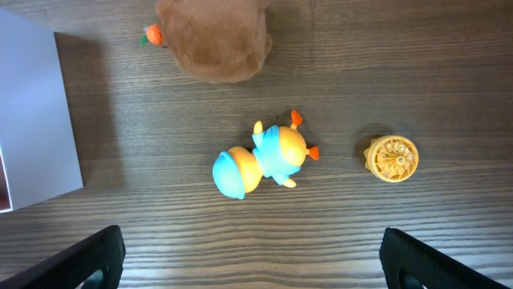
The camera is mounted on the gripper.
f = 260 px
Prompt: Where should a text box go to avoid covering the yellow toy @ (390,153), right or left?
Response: Left

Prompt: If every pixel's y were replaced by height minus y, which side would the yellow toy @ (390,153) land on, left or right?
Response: Right

